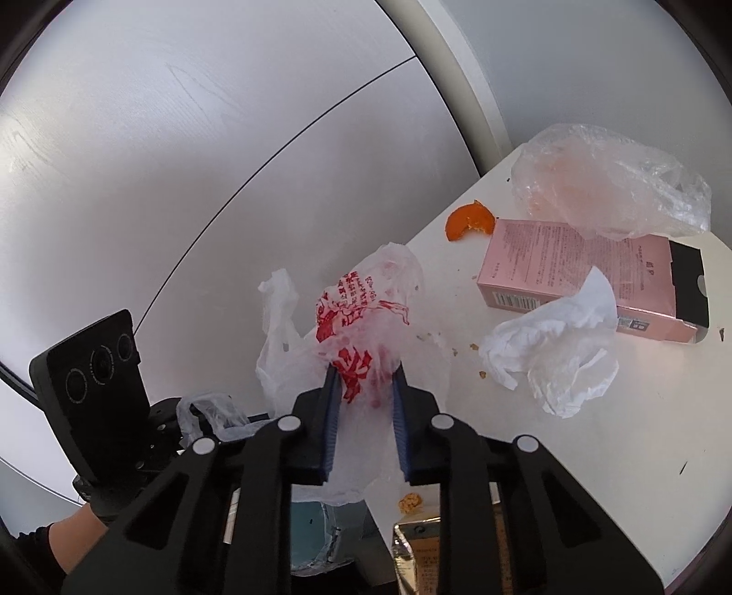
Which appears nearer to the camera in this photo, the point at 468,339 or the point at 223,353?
the point at 468,339

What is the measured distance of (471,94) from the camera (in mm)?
251

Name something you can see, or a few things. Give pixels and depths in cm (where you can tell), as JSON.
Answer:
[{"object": "shiny gold packet", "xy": [421, 549]}, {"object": "orange peel", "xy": [471, 220], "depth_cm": 26.6}, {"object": "pink box", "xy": [560, 259]}, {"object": "clear bag", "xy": [609, 183]}, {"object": "crumpled tissue", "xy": [554, 353]}]

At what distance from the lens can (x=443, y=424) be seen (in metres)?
0.08

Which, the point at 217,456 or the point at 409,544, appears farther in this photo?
the point at 409,544

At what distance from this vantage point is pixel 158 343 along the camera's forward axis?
350mm

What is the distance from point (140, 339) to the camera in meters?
0.33

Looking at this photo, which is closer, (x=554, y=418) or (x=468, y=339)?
(x=554, y=418)

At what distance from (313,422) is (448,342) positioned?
0.15 m

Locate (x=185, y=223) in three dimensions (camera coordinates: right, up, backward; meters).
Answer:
(-0.241, 0.108, -0.313)

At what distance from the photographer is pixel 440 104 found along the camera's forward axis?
31.6 centimetres

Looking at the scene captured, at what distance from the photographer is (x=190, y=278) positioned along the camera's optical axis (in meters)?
0.35

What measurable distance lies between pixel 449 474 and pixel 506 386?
0.438 feet

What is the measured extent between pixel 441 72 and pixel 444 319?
29.8cm

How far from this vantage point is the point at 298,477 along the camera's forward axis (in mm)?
65

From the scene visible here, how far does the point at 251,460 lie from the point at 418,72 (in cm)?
42.9

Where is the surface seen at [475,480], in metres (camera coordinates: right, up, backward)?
(0.027, -0.042, -0.054)

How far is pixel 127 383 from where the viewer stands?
0.14m
